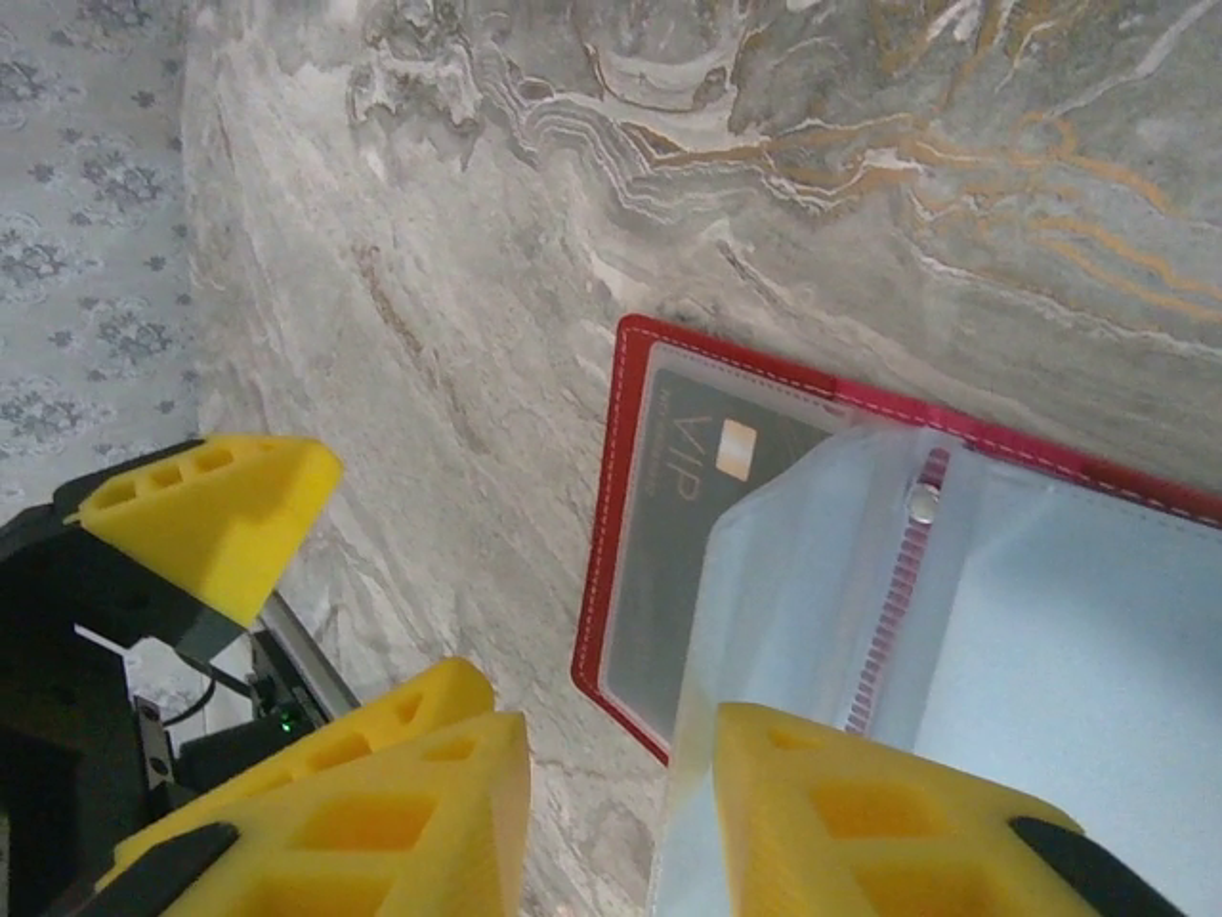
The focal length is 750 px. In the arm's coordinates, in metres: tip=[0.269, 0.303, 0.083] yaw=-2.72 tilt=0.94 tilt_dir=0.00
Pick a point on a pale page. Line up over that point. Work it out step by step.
Pale page: pixel (1070, 631)
Where the gripper would land: (896, 629)
Gap right in the picture: about 0.027 m
Gap up in the picture: about 0.006 m
Picture right, in the arm's axes = (cos(yaw), sin(yaw)) = (cos(-2.72), sin(-2.72)) = (-0.912, -0.409)
Picture up, in the arm's axes = (-sin(yaw), cos(yaw)) = (0.409, -0.912)
Move = gap right * picture right + gap up * picture up = 0.027 * (-0.912, -0.409) + 0.006 * (0.409, -0.912) = (-0.022, -0.017) m
Target = tip + move = (0.269, 0.303) + (-0.022, -0.017) = (0.247, 0.286) m
Distance to move = sqrt((-0.022)^2 + (-0.017)^2) = 0.028 m
Already lined up (within 0.02 m)? 0.028 >= 0.02, so no
